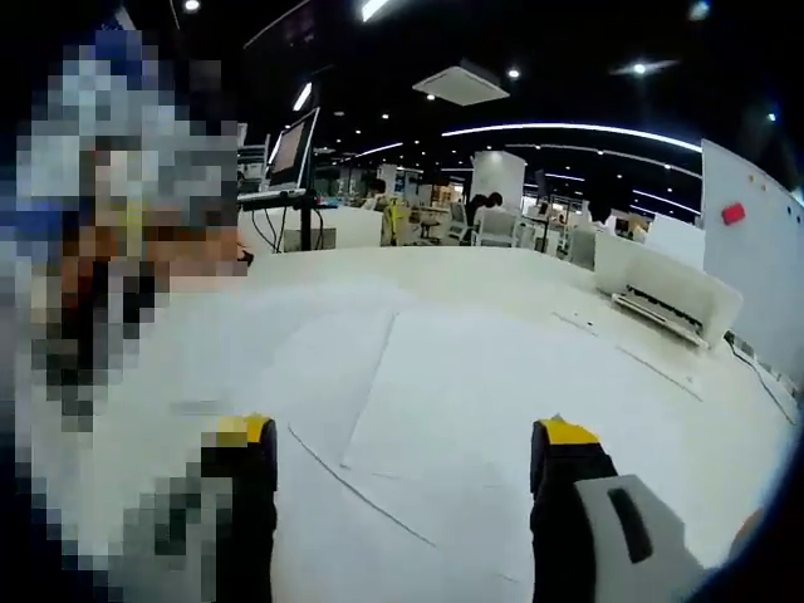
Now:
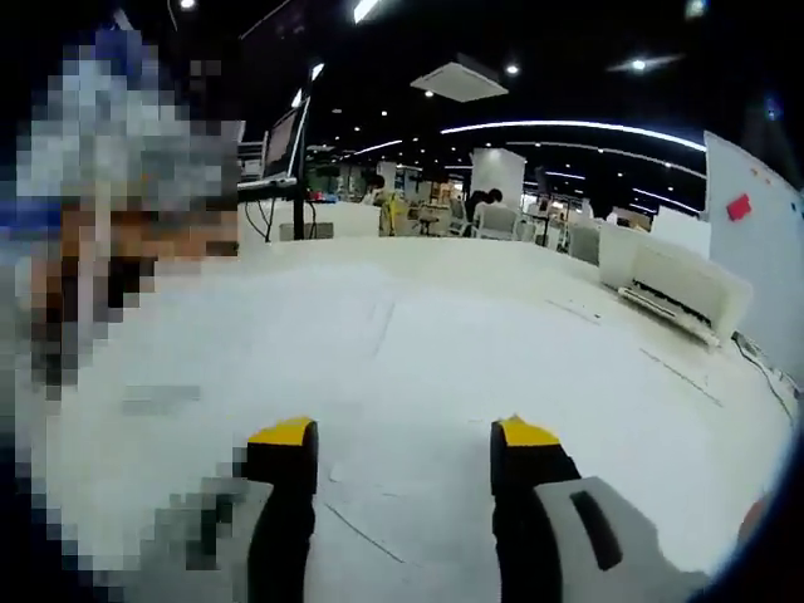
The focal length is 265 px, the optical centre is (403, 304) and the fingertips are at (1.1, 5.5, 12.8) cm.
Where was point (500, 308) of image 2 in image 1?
[503, 319]
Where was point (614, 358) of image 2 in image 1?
[603, 363]
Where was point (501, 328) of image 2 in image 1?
[504, 338]
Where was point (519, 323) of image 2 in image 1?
[519, 333]
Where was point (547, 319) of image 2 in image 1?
[544, 329]
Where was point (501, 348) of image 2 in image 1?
[504, 356]
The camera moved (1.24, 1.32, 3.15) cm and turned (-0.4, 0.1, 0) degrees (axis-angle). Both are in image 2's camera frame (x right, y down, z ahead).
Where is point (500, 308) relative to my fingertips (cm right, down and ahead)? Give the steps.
Match in image 1: (503, 319)
Lens distortion: small
Corrected for the turn = (503, 319) rotated by (0.4, -0.1, 0) degrees = (502, 317)
Shift in y = 317 - 308 = 9 px, too small to triangulate
Depth ~ 28.7 cm
Right of the camera ~ 11.0 cm
Down from the camera ~ 0.4 cm
From the fingertips = (right, down, depth) - fingertips = (11.0, 0.4, 28.7) - (1.1, 5.5, 12.8) = (9.9, -5.1, 15.9) cm
Between the fingers? no
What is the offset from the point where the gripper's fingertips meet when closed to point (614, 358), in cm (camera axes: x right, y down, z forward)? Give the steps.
Match in image 1: (603, 363)
Lens distortion: too large to triangulate
Depth ~ 19.7 cm
Right of the camera ~ 21.0 cm
Down from the camera ~ 5.4 cm
From the fingertips = (right, down, depth) - fingertips = (21.0, 5.4, 19.7) - (1.1, 5.5, 12.8) = (19.9, -0.1, 6.9) cm
Between the fingers? no
